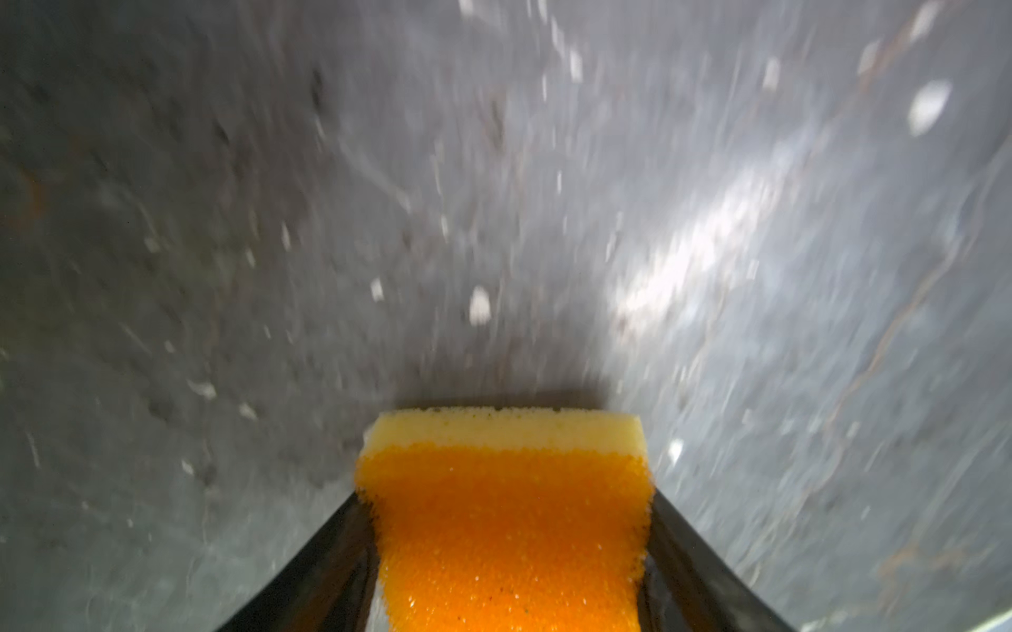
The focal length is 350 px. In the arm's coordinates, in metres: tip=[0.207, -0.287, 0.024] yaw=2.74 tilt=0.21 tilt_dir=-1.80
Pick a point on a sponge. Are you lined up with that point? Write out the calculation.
Sponge: pixel (506, 520)
Going straight down, the gripper lands at: (502, 505)
Error right in the picture ≈ 0.001 m
Error up in the picture ≈ 0.009 m (measured in the arm's xy plane; from this camera angle, the point appears below the landing spot)
Picture right, in the arm's axes = (cos(yaw), sin(yaw)) = (cos(2.74), sin(2.74)) = (-0.920, 0.391)
Picture up, in the arm's axes = (-sin(yaw), cos(yaw)) = (-0.391, -0.920)
Move = error right * picture right + error up * picture up = 0.001 * (-0.920, 0.391) + 0.009 * (-0.391, -0.920) = (-0.004, -0.008) m
New position = tip + move = (0.207, -0.287) + (-0.004, -0.008) = (0.203, -0.295) m
Length of the move = sqrt((-0.004)^2 + (-0.008)^2) = 0.009 m
Lined up (within 0.02 m)? 0.009 < 0.02, so yes
